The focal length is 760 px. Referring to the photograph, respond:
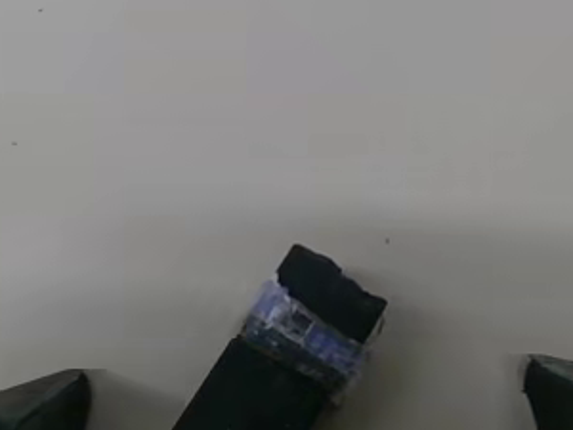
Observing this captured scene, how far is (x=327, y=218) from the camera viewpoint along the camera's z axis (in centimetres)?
10.9

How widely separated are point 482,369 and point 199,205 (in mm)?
45

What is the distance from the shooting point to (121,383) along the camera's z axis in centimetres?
10.1

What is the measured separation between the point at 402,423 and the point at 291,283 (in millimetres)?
26

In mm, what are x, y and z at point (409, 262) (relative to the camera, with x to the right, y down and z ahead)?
(17, 7, 107)

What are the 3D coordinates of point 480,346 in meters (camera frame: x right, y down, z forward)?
(0.027, 0.018, 0.104)

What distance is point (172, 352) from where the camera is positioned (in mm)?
103

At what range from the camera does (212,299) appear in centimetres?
10.5

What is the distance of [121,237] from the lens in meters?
0.11

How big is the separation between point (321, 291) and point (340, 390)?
0.041ft

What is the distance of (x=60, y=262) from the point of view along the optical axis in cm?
10.5

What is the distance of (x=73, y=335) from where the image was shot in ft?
0.34

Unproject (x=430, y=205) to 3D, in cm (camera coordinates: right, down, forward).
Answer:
(2.0, -0.1, 11.0)

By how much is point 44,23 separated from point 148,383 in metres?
0.06

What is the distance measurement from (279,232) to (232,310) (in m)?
0.01

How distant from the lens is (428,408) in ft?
0.33

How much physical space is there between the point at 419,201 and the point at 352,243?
0.01 m

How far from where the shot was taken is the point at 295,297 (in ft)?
0.31
